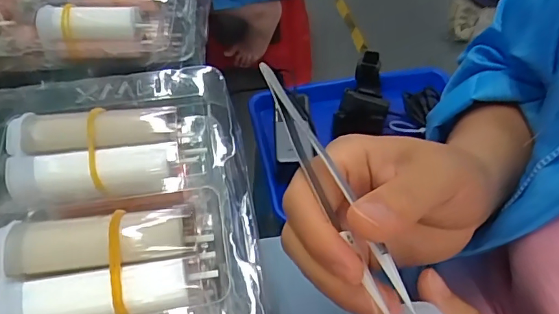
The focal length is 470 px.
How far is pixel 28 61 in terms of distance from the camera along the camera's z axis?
0.32m

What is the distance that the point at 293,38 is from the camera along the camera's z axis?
4.378ft

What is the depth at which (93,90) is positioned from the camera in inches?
8.30

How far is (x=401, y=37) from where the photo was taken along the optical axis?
6.749 ft

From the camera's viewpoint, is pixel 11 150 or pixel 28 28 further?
pixel 28 28

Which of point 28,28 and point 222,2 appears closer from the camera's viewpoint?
point 28,28

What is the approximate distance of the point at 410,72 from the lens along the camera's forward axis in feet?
2.50

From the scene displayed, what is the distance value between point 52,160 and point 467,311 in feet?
0.59

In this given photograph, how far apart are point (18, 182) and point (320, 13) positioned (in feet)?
5.50

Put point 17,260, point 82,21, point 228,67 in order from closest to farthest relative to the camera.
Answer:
point 17,260, point 82,21, point 228,67

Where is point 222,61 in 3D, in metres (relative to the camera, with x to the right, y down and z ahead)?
(-0.156, -0.262, 1.296)

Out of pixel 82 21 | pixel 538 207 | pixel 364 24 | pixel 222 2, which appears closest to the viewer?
pixel 538 207

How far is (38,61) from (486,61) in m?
0.31

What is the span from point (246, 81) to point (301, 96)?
0.63 metres

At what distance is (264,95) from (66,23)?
1.455 feet

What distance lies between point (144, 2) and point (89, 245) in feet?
0.77

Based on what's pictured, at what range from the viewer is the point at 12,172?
0.18 meters

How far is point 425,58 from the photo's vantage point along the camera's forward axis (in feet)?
6.91

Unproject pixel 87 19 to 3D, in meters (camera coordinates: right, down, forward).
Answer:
(-0.122, -0.087, 0.300)

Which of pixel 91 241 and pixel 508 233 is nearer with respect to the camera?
pixel 91 241

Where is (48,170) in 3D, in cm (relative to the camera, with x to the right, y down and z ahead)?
(-8.7, 0.5, 17.8)

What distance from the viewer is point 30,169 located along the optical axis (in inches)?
7.00

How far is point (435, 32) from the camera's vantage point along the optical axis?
6.925ft
